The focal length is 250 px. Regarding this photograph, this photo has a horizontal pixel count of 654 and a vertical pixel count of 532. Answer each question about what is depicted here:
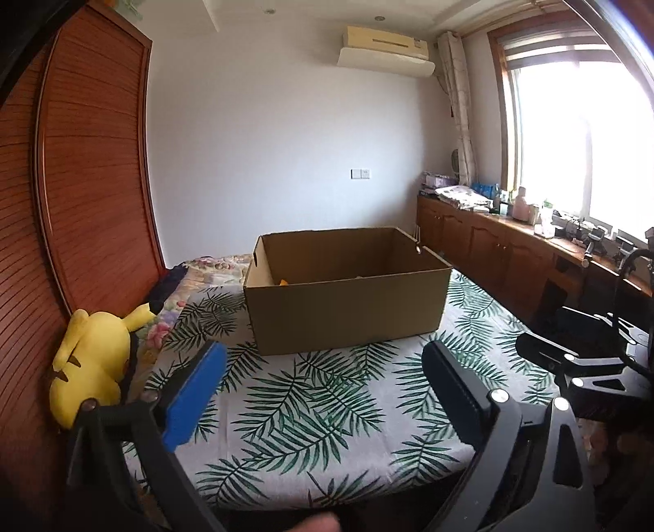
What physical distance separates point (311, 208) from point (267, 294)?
1.949 meters

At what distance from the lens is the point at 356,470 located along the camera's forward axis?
0.646ft

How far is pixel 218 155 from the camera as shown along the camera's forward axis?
182.6 centimetres

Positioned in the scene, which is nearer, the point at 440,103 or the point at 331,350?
the point at 331,350

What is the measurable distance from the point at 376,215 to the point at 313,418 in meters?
2.212

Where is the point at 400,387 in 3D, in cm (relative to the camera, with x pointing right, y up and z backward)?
(10.1, -15.5, -30.0)

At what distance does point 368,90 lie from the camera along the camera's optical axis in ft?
5.858

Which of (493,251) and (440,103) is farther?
(440,103)

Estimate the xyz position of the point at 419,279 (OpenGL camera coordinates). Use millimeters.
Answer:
(135, -11, -344)

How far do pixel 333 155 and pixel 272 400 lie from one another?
6.825 ft

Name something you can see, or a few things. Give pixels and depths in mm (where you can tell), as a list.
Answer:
- red-brown slatted wooden wardrobe (81, 196)
- open brown cardboard box (347, 298): 337 mm
- yellow plush toy (92, 352)
- snack packet (283, 282)

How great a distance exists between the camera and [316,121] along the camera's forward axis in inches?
73.08

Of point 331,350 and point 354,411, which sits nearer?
point 354,411

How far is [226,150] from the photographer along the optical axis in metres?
1.823

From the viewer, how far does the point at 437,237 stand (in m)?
2.040

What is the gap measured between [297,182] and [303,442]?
6.790 ft

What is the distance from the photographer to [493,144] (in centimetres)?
152.9

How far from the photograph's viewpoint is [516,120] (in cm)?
127.3
